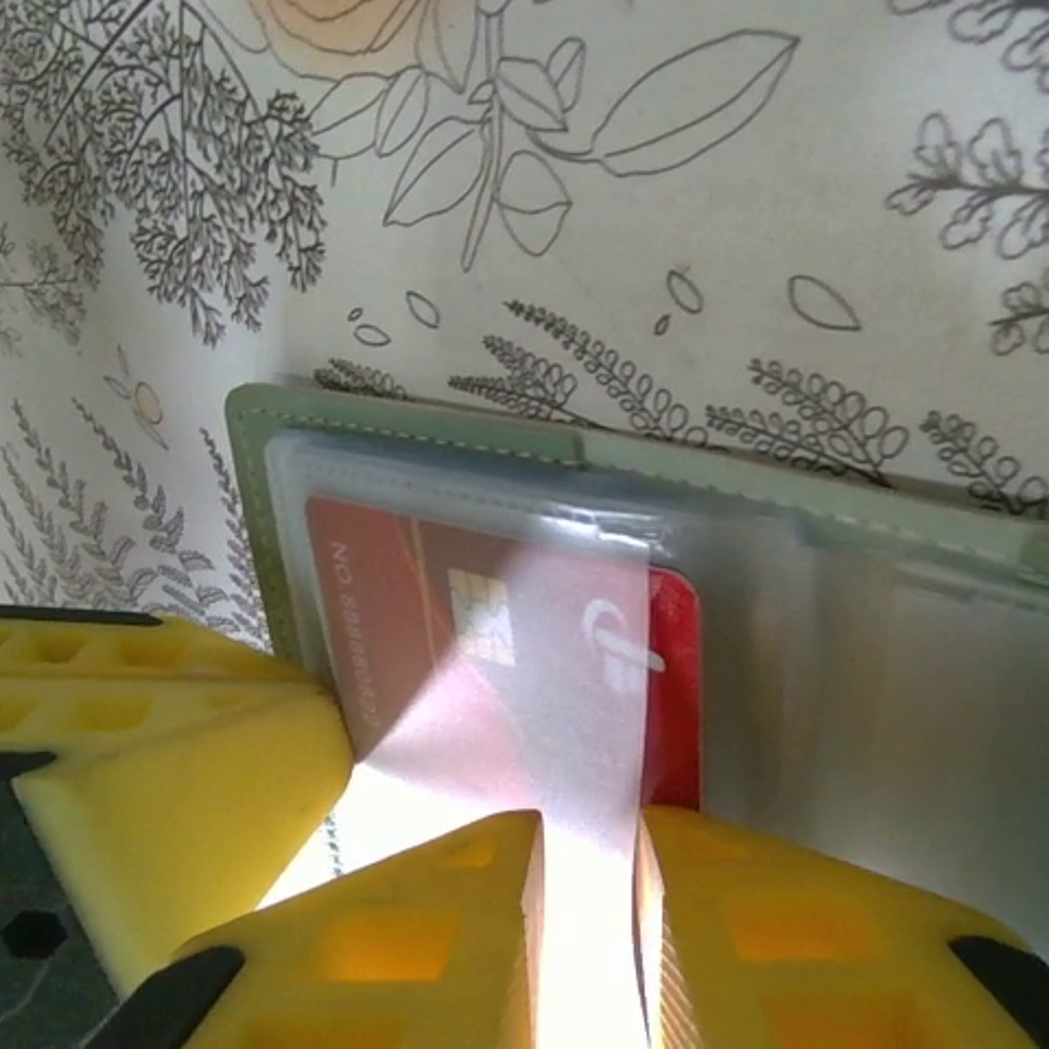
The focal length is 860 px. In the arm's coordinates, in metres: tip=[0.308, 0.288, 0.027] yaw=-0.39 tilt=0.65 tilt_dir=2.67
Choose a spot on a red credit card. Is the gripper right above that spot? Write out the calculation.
Red credit card: pixel (422, 626)
Spot straight below the gripper: (608, 832)
Error right in the image: about -0.025 m
Error up in the image: about 0.020 m
Image right, in the arm's axes = (cos(yaw), sin(yaw)) = (cos(-0.39), sin(-0.39)) = (0.925, -0.380)
Image up, in the arm's axes = (-sin(yaw), cos(yaw)) = (0.380, 0.925)
Move = error right * image right + error up * image up = -0.025 * (0.925, -0.380) + 0.020 * (0.380, 0.925) = (-0.016, 0.028) m
Goal = tip + move = (0.308, 0.288) + (-0.016, 0.028) = (0.292, 0.316) m
Length of the move = sqrt((-0.016)^2 + 0.028^2) = 0.032 m
Lined up (within 0.02 m)? 0.032 >= 0.02, so no
